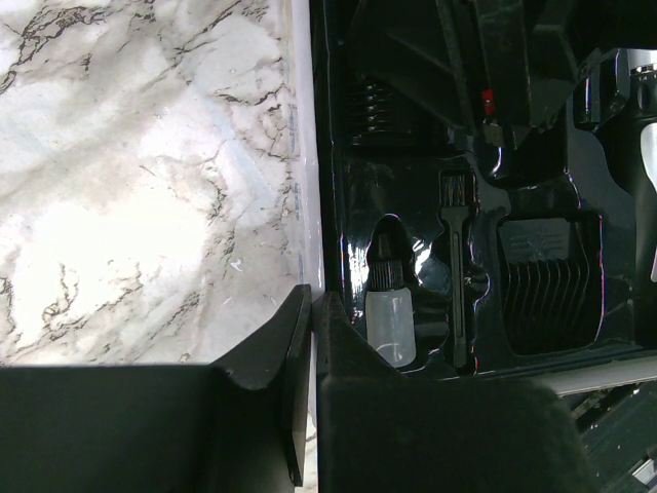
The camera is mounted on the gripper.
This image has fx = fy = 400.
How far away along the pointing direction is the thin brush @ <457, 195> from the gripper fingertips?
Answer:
4.2 cm
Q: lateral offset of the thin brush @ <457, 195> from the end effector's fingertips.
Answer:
right: 5.8 cm
